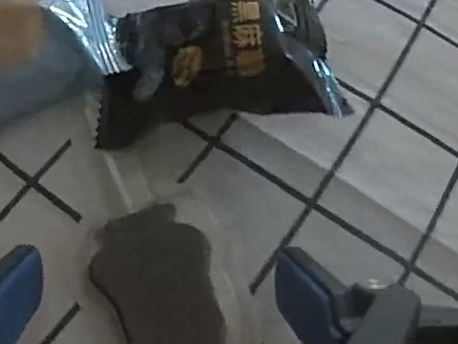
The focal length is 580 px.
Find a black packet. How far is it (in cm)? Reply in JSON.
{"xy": [249, 51], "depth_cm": 16.7}
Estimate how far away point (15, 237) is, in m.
0.178
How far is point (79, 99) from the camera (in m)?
0.203
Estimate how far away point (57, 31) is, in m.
0.189
